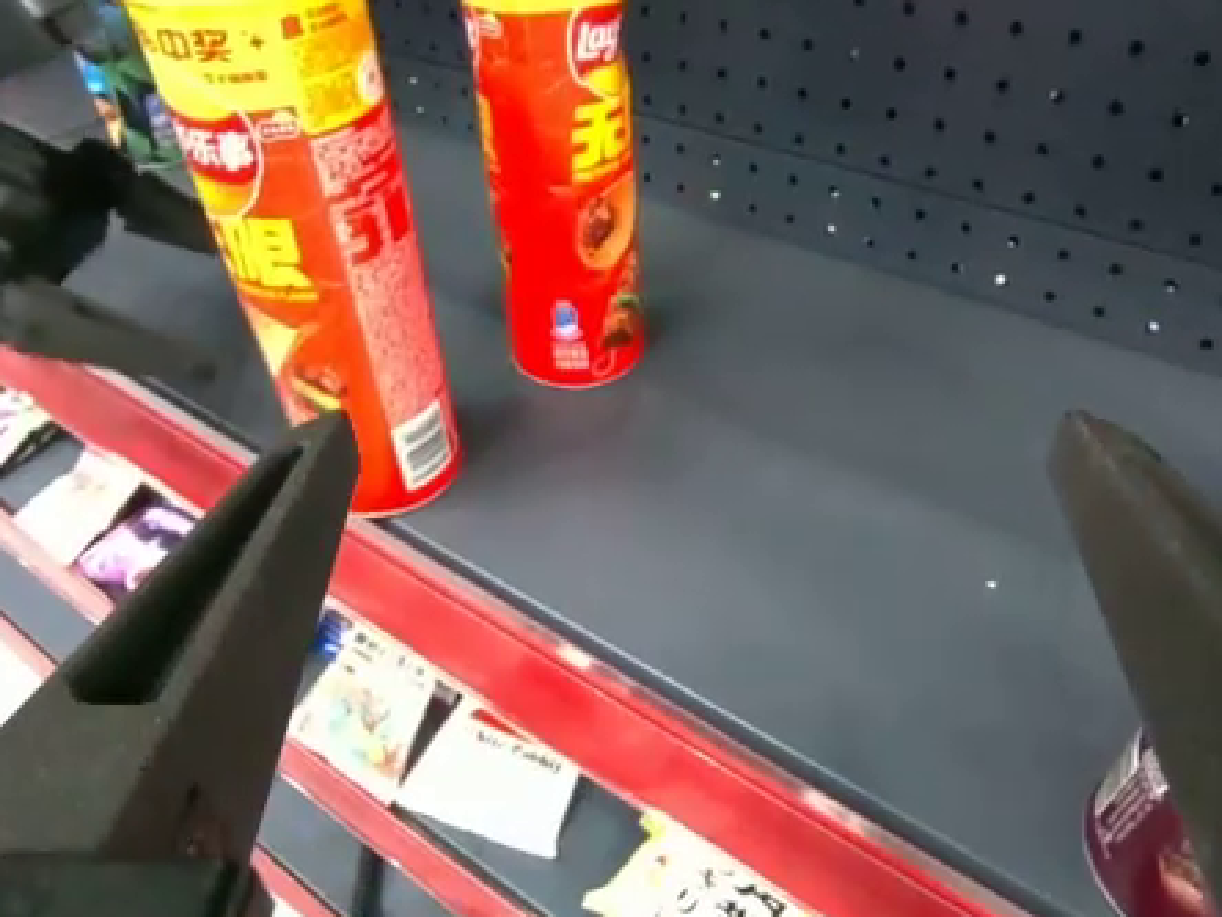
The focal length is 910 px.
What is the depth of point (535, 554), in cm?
35.5
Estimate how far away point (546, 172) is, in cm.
34.5
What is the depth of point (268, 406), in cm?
43.3
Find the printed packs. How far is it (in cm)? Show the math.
Pixel: (441, 764)
Endpoints: (428, 749), (560, 829)
Span in pixels = √((560 - 428)² + (829 - 749)²) = 154 px
Real span ≈ 12.5 cm
Distance from the camera = focal length × real span / span in pixels = 910 × 12.5 / 154 = 73.9 cm
